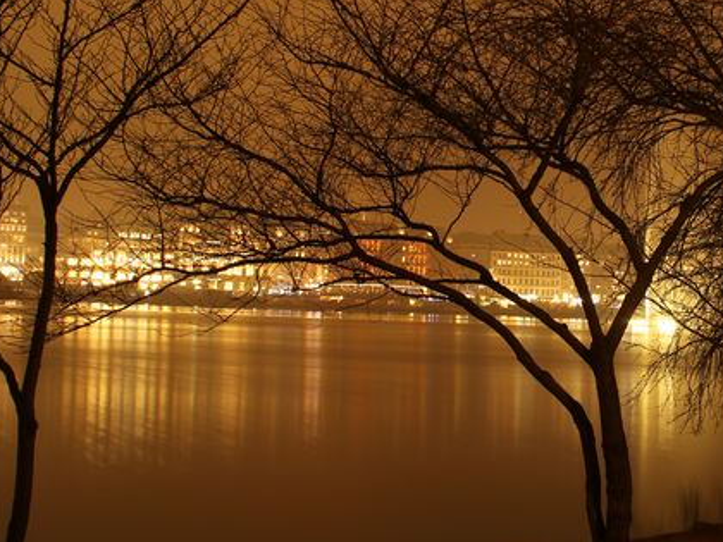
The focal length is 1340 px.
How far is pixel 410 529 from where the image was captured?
21.1m

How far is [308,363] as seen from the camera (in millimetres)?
59253

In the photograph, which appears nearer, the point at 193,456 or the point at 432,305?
the point at 193,456

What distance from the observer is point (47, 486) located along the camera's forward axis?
25.1 meters

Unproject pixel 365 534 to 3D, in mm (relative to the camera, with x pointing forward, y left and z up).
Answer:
(20722, -93, -3983)

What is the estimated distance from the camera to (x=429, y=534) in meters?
20.7

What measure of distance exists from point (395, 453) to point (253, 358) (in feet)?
110

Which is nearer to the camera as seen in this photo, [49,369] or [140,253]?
[140,253]

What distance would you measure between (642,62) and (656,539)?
5499mm

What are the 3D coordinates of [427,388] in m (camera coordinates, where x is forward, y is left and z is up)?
(46.91, -2.33, -4.06)

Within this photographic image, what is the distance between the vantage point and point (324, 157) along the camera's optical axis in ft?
36.7

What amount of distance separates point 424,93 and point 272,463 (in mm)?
18187

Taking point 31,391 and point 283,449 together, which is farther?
point 283,449

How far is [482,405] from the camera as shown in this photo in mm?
40527

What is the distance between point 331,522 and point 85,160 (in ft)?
42.3

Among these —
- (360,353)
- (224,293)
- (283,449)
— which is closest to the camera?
(224,293)

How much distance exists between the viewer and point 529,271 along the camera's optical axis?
16.3 m

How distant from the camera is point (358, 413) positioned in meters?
37.5

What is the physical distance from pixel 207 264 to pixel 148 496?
526 inches

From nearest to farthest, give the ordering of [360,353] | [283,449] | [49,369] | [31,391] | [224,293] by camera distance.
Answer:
1. [31,391]
2. [224,293]
3. [283,449]
4. [49,369]
5. [360,353]

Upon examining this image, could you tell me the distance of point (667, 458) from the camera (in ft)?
91.8

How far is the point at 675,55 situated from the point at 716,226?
9.72ft

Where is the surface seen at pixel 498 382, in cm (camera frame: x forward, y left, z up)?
(5022, -513, -419)
